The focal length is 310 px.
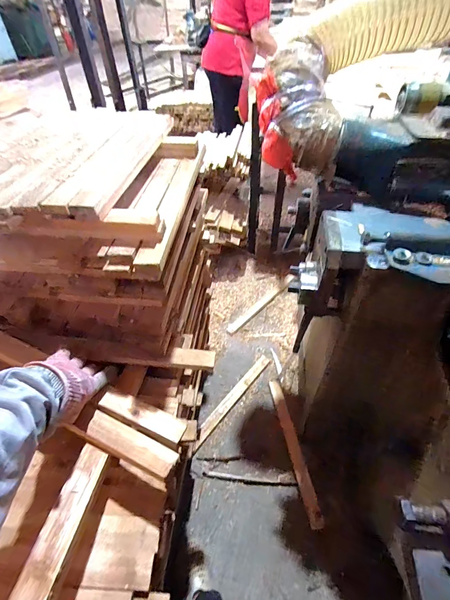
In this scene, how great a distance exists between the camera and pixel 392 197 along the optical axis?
26.06 inches

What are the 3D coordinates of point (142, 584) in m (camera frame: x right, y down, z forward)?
(-0.114, 0.393, 0.427)

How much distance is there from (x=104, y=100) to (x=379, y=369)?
60.88 inches

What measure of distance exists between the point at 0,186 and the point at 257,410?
1042mm

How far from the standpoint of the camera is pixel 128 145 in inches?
25.37

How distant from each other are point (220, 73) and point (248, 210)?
97.7cm

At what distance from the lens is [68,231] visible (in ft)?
1.64

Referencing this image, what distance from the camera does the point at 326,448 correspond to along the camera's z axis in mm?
982

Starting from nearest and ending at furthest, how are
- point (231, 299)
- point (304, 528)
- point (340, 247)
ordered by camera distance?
point (340, 247), point (304, 528), point (231, 299)

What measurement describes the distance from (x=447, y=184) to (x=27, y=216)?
0.76m

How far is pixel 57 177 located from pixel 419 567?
0.67m

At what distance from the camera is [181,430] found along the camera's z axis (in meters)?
0.53

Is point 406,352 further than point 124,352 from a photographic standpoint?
Yes

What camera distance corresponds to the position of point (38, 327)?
0.66m

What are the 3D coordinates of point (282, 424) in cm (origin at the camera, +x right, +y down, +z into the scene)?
(21.3, 45.8, 114.0)

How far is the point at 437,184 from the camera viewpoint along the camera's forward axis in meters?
0.62

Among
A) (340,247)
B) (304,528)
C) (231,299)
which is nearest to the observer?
(340,247)

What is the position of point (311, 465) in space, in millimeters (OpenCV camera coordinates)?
(285, 546, 1020)

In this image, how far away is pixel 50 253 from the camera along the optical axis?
1.671 ft

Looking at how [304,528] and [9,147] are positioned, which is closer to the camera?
[9,147]

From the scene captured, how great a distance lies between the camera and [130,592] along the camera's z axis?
420 millimetres

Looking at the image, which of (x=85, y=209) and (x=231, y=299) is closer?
(x=85, y=209)

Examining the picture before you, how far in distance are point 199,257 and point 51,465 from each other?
588 millimetres
